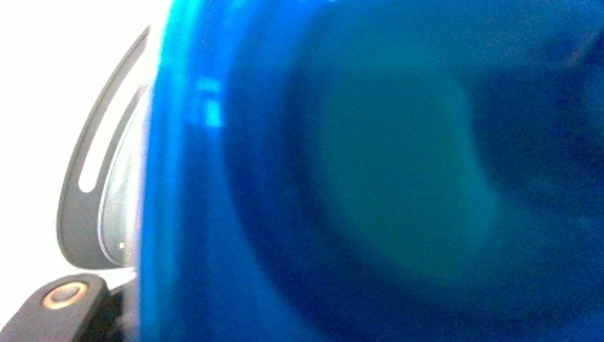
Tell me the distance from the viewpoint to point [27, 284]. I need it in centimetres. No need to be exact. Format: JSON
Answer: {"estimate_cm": 21}
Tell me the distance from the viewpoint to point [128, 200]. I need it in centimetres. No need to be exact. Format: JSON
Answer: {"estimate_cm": 21}
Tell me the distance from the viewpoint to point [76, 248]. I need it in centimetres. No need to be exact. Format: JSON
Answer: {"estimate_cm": 18}
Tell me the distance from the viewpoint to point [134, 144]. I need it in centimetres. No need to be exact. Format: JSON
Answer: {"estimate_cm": 22}
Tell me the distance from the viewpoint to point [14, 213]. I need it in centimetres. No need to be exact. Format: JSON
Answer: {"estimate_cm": 22}
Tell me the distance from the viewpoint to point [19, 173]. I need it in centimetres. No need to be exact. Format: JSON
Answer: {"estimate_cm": 22}
